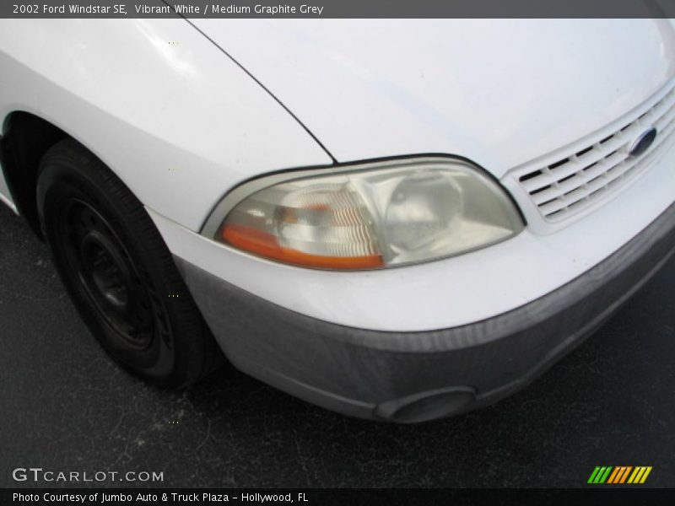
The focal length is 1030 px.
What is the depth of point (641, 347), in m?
2.50
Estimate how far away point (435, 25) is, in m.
1.94
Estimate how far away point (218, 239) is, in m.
1.85
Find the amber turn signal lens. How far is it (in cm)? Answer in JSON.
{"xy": [292, 255], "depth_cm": 182.1}
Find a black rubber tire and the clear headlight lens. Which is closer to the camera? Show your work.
Black rubber tire: pixel (129, 267), depth ≈ 213.3 cm
Clear headlight lens: pixel (367, 214), depth ≈ 181.4 cm
Depths: 181.4 < 213.3
Answer: clear headlight lens
